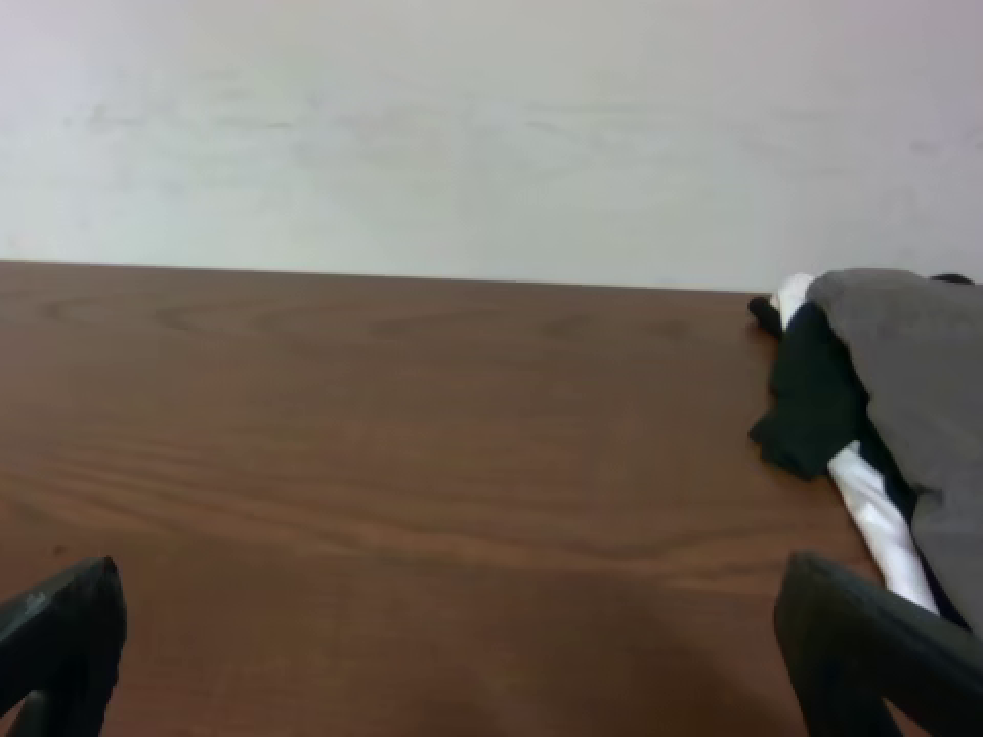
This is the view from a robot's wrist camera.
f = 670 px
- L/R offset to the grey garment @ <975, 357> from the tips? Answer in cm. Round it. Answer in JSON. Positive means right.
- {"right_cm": 31}
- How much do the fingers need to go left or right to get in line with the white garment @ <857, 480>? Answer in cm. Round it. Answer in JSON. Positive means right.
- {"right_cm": 22}
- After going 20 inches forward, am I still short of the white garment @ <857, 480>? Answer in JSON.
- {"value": false}
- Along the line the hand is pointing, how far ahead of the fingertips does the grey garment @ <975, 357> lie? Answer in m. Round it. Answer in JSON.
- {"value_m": 0.28}
